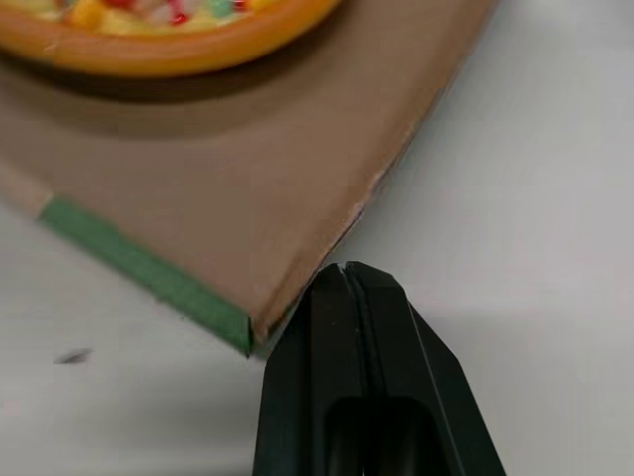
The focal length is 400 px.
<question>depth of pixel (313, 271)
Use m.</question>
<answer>About 0.089 m.</answer>
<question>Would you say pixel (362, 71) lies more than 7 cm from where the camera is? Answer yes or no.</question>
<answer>Yes.</answer>
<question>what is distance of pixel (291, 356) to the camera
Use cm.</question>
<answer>I'd estimate 6.6 cm.</answer>
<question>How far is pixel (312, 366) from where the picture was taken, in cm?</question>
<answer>That's 6.1 cm.</answer>
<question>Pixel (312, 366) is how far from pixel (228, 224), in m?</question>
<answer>It comes to 0.053 m.</answer>
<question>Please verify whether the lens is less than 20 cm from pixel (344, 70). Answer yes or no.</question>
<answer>Yes.</answer>
